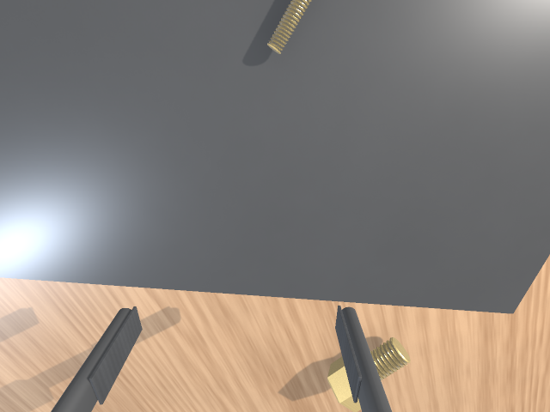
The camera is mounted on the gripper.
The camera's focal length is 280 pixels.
Query: tool tip to the bolt at [383, 362], in tool frame
(Unit: millimetres)
Result: 96 mm right; 91 mm down; 44 mm forward.
Query: How far must the jaws travel forward to reach the level of the point at [101, 142] in millimetres?
Result: 61 mm.
Query: What distance separates the point at [514, 77] from the camera in millimetres?
Result: 147 mm.
